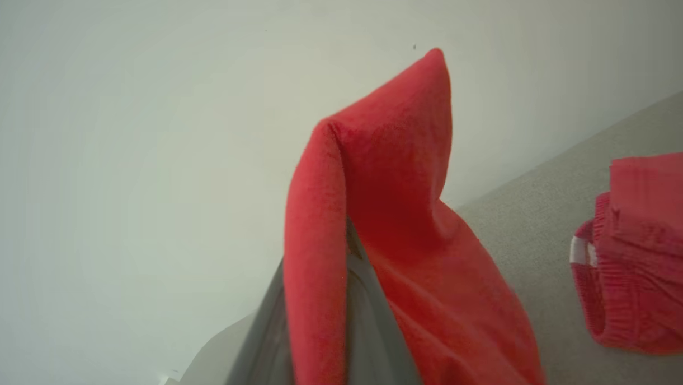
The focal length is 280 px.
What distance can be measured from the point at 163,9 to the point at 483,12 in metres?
0.463

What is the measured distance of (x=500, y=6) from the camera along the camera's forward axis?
0.376 m

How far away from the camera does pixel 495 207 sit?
335 millimetres

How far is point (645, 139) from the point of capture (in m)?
0.270

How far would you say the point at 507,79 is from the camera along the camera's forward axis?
0.409 metres

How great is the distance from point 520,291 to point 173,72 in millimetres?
561

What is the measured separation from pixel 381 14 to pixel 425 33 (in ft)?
0.222

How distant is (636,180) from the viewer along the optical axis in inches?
6.05

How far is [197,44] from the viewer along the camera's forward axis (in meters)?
0.439

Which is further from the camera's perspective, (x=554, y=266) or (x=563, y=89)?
(x=563, y=89)

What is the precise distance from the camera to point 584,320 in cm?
17.6

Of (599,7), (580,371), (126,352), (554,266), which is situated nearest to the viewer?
(580,371)

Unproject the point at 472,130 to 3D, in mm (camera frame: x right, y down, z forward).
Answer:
(208, -97, 448)

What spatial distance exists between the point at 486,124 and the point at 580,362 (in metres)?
0.358

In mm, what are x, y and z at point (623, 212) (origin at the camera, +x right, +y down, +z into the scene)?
(142, 10, 135)

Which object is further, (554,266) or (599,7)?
(599,7)

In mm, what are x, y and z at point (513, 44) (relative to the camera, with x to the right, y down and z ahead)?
(236, -202, 390)

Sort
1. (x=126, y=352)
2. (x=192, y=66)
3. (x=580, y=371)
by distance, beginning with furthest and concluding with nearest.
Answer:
(x=126, y=352)
(x=192, y=66)
(x=580, y=371)

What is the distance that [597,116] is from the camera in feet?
1.305

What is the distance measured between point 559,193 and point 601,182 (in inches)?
1.35

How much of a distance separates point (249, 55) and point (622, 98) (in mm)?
542

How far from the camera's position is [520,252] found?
0.255 meters

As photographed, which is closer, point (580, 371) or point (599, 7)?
point (580, 371)
